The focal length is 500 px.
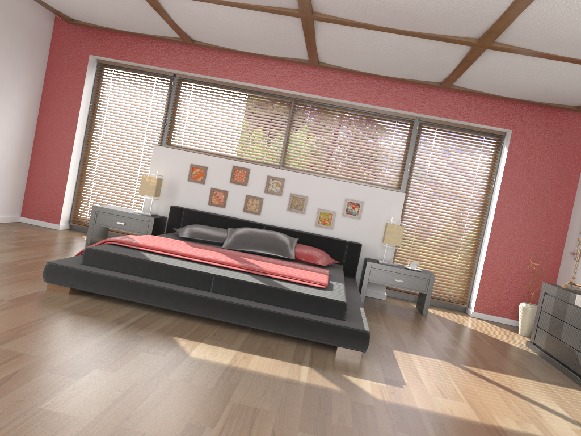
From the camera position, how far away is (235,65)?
576 centimetres

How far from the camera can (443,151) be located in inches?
227

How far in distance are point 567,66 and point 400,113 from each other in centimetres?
201

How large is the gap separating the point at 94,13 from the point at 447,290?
15.6 feet

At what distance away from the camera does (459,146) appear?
18.8 feet

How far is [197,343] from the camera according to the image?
287cm

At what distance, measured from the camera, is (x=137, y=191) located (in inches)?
239

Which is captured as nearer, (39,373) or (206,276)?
(39,373)

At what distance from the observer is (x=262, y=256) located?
4453 mm

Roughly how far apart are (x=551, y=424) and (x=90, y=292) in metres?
2.96

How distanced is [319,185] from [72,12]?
10.3 ft

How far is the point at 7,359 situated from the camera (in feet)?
7.13

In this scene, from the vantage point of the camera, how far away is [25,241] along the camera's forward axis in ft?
16.0

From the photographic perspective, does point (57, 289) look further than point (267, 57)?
No

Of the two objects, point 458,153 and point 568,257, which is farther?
point 458,153

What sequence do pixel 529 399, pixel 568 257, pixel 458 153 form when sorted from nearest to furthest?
pixel 529 399 < pixel 568 257 < pixel 458 153

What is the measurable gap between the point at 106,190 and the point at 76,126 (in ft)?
2.68

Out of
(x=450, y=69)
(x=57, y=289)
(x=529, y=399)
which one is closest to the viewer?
(x=529, y=399)

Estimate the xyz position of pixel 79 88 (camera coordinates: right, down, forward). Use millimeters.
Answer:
(-2495, -1524, 5940)

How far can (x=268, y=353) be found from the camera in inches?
116

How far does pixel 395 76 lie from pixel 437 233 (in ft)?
6.01

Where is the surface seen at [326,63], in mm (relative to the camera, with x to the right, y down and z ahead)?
(384, -1650, 5368)

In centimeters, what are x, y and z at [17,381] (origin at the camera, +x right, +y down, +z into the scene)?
(-108, 65, 199)
